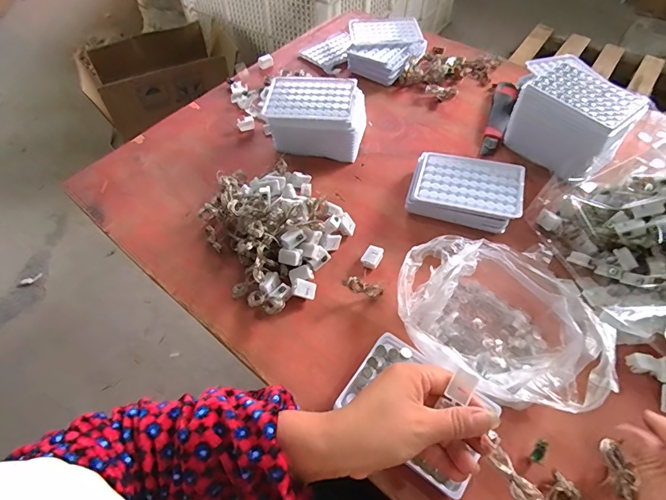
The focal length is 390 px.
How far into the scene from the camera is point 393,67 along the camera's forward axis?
697 millimetres

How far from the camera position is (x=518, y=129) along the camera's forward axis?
0.576 meters

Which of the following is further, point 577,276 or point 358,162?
point 358,162

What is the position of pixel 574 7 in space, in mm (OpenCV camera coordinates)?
(1123, -1131, 1873)

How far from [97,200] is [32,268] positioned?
0.716 m

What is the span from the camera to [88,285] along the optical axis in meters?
1.006

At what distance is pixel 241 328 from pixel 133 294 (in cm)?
70.7

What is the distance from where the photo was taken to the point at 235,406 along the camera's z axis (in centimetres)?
32.2

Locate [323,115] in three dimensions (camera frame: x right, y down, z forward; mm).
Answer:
(-14, -190, 555)

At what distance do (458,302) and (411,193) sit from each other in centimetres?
15.6

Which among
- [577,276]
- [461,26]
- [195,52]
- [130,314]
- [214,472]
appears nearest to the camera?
[214,472]

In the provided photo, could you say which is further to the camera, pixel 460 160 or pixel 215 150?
pixel 215 150

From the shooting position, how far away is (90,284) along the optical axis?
1.007 metres

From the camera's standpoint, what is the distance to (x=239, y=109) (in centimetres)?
68.8

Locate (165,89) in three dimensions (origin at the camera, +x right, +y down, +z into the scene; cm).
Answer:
(-51.4, -49.2, 118.7)

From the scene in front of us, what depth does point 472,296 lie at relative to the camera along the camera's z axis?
47.2 centimetres

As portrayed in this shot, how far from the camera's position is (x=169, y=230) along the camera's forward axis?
534 millimetres

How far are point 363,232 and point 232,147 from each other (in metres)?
0.269

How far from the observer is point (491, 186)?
51.8 centimetres

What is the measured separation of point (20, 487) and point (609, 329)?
0.485 m

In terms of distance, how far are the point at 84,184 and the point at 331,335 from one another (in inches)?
16.95

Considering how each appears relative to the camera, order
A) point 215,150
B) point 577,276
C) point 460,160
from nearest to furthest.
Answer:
point 577,276
point 460,160
point 215,150

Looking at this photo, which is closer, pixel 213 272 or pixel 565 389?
pixel 565 389
